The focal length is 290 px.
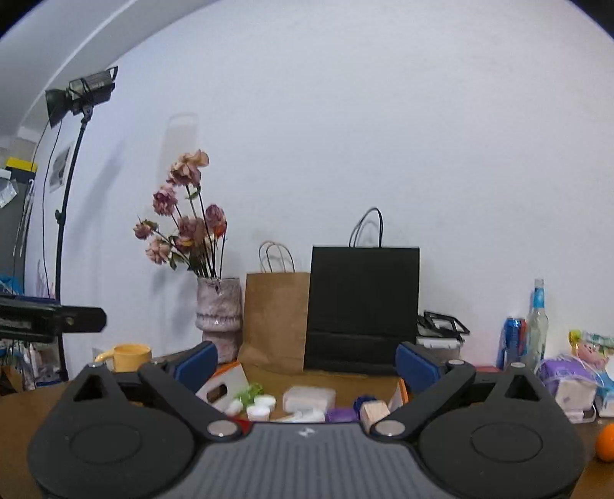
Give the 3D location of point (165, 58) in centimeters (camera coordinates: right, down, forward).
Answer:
(-76.7, -117.7, 105.6)

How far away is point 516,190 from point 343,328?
0.59m

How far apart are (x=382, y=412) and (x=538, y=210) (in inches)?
25.97

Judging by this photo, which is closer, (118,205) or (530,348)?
(530,348)

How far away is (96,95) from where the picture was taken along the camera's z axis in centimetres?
70.3

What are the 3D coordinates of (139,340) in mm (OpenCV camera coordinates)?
(-692, 258, 1008)

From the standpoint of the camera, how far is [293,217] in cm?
79.5

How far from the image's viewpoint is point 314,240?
2.535ft

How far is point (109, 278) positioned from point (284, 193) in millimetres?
917

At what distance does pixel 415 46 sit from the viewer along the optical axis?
67.4 cm

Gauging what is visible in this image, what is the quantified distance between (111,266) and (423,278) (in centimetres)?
125.7

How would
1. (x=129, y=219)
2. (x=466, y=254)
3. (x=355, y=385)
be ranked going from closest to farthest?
1. (x=355, y=385)
2. (x=466, y=254)
3. (x=129, y=219)

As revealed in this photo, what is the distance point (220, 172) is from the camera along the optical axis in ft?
2.90

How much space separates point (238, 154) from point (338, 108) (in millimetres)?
355

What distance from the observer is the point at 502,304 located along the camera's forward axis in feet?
1.99

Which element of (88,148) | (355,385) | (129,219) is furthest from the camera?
(88,148)

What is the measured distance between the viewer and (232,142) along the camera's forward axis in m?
0.88

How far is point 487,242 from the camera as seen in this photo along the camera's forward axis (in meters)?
0.62

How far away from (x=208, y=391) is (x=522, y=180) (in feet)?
2.93

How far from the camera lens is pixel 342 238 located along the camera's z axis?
74.8cm

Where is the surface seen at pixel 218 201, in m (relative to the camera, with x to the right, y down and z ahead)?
(-0.290, -0.248, 0.882)

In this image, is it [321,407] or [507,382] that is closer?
[507,382]

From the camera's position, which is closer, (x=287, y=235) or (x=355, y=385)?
(x=355, y=385)
